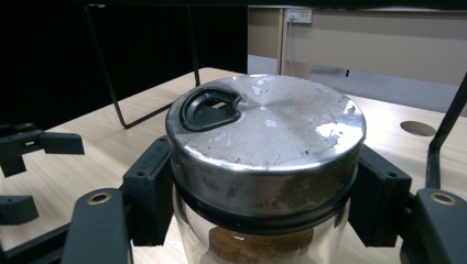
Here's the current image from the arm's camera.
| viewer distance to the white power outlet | 61.3 inches |
